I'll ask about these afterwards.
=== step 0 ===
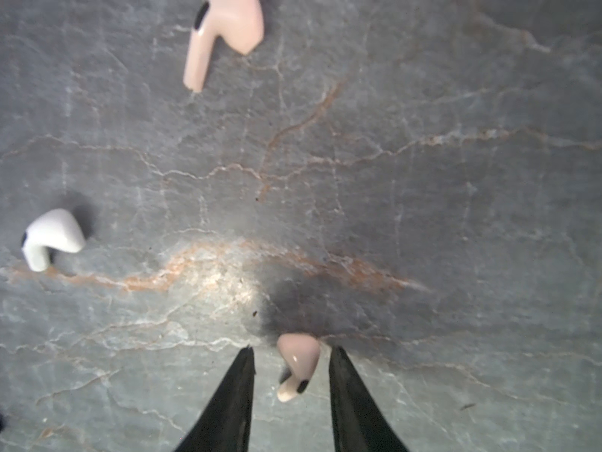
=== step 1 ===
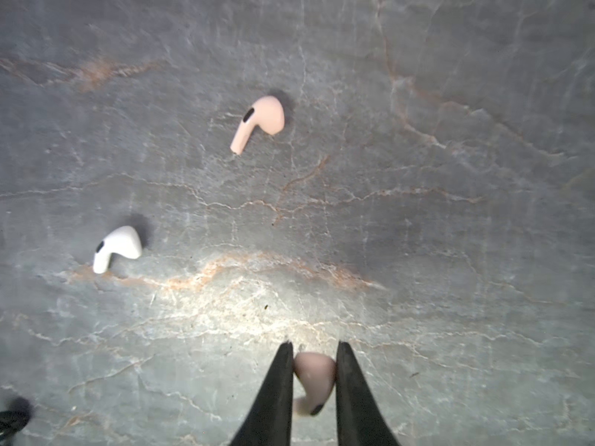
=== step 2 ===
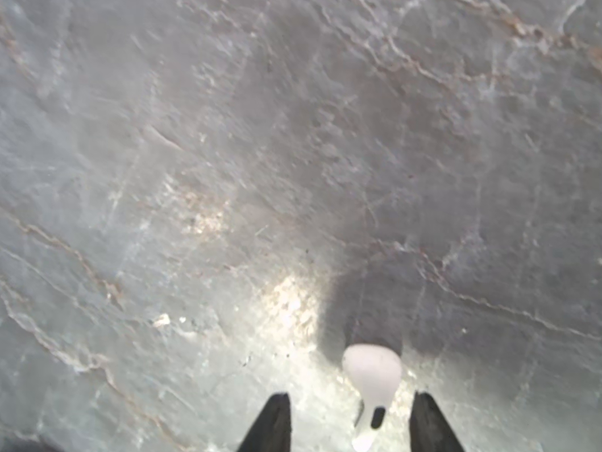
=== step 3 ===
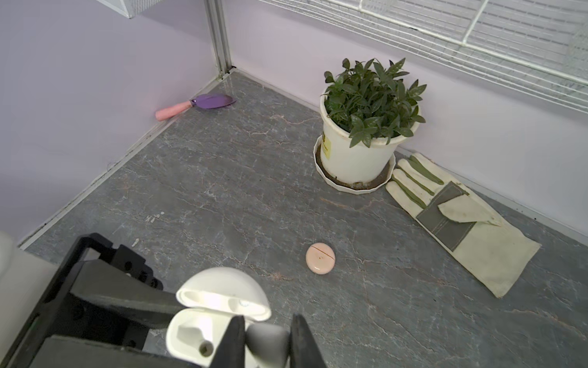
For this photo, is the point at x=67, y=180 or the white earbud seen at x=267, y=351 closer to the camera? the white earbud seen at x=267, y=351
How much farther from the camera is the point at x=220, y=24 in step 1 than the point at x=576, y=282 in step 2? 33 mm
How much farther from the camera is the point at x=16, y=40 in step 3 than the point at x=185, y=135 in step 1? 227 mm
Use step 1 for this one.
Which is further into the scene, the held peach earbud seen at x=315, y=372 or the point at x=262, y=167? the point at x=262, y=167
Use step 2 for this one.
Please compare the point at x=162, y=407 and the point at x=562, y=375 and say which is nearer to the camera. the point at x=562, y=375
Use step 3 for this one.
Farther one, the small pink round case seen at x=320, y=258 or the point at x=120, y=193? the point at x=120, y=193
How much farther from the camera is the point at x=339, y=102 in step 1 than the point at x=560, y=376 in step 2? 27 mm
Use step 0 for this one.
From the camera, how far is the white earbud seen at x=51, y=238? 89 mm
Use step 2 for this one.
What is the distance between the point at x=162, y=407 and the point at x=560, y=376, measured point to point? 123 mm
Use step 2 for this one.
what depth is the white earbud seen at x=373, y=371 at 106 mm
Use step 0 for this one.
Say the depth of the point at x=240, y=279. 101 mm
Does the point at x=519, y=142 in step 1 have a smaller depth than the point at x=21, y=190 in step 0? nope
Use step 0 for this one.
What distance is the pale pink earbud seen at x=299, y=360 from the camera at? 99 mm
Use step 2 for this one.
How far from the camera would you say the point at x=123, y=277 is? 131 mm
